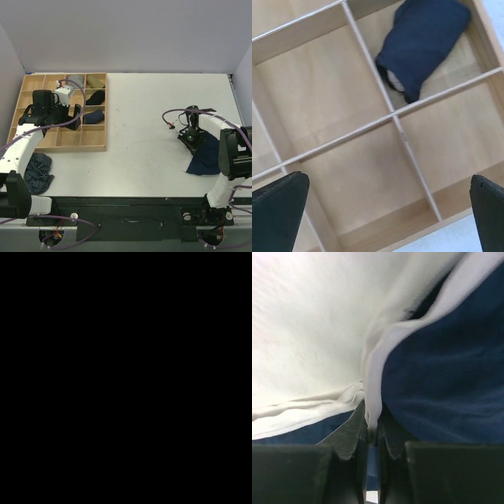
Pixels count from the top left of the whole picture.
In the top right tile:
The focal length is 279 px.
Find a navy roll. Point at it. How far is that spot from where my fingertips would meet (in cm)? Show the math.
Where the fingertips would meet: pixel (387, 180), depth ≈ 14.9 cm
Navy roll: pixel (421, 36), depth ≈ 24.6 cm
Forward = object depth - fingertip depth = 24.6 - 14.9 = 9.7 cm
Right of the fingertips ≈ 2.7 cm
Down from the fingertips ≈ -11.7 cm
Straight-line distance = √(forward² + right² + down²) = √(9.7² + 2.7² + (-11.7)²) = 15.4 cm
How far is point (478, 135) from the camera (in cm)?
30.0
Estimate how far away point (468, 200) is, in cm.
27.9
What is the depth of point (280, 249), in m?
0.12
